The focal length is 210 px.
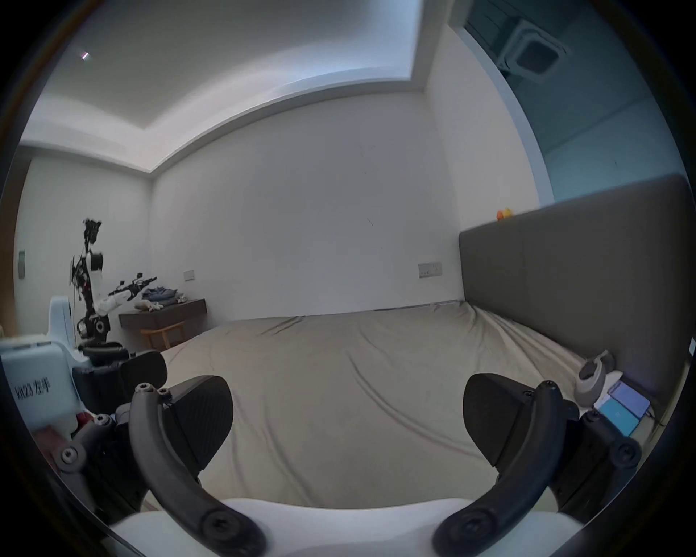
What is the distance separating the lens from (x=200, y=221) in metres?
1.586

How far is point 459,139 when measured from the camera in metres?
1.042

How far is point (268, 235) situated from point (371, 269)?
853 mm

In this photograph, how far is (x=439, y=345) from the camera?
2.471 feet

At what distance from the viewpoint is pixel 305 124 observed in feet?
4.645

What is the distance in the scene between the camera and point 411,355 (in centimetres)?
71.7

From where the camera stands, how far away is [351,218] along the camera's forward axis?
145.0cm

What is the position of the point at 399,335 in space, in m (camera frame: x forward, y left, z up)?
(0.927, -0.242, -0.269)

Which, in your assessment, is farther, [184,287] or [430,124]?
[184,287]

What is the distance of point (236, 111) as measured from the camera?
133.9 cm

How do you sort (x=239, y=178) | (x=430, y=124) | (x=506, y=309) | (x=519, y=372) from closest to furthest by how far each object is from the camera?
(x=519, y=372)
(x=506, y=309)
(x=430, y=124)
(x=239, y=178)

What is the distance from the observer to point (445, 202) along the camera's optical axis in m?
1.358

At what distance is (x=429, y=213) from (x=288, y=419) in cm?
147.3

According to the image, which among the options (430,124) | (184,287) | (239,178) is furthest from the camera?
(184,287)

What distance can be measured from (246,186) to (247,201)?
13.9cm

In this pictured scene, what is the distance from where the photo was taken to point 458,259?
4.532ft

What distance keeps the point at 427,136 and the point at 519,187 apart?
39.87 inches

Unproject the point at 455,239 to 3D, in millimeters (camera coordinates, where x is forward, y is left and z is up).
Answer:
(1372, -798, 289)

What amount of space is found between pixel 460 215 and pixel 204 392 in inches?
64.51

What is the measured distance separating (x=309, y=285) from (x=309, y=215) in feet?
1.730

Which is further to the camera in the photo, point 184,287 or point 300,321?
point 184,287

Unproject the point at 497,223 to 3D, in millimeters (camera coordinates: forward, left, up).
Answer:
(801, -724, 267)
